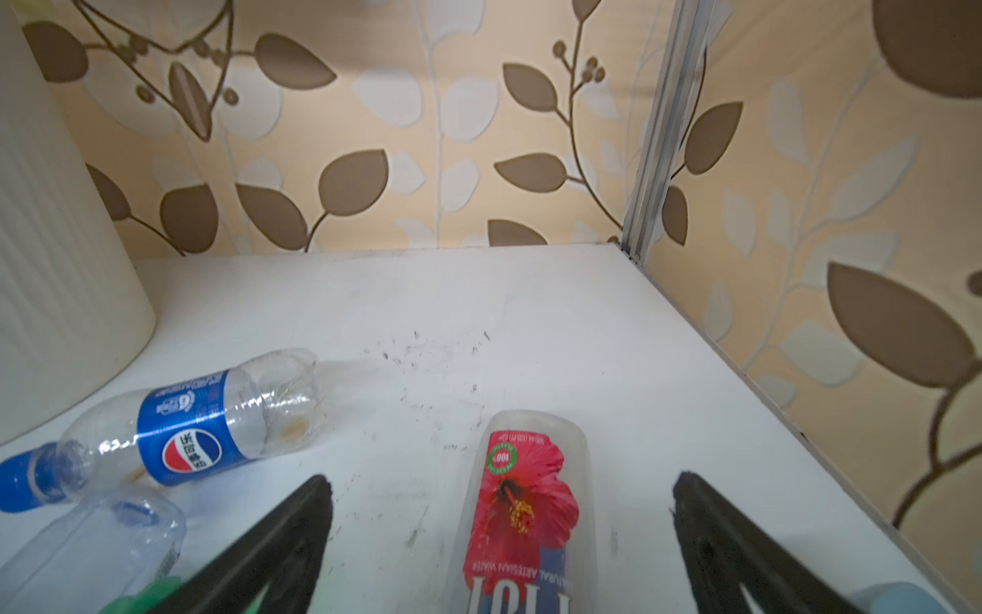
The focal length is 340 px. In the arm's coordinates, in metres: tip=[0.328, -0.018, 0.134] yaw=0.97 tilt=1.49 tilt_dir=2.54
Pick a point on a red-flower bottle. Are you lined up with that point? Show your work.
Red-flower bottle: pixel (523, 505)
Where the gripper would land if lowered straight down: (492, 597)
Error right in the picture ≈ 0.013 m
Error up in the picture ≈ 0.031 m
Picture right, in the arm's axes = (cos(yaw), sin(yaw)) = (cos(0.97), sin(0.97)) = (0.565, 0.825)
Picture up, in the arm's axes = (-sin(yaw), cos(yaw)) = (-0.825, 0.565)
Move = error right · picture right + error up · picture up = 0.013 · (0.565, 0.825) + 0.031 · (-0.825, 0.565) = (-0.018, 0.028) m
Goal = tip + move = (0.328, -0.018) + (-0.018, 0.028) = (0.310, 0.010) m
Distance to move = √((-0.018)² + 0.028²) = 0.033 m
Lined up (within 0.02 m)? 0.033 ≥ 0.02, so no
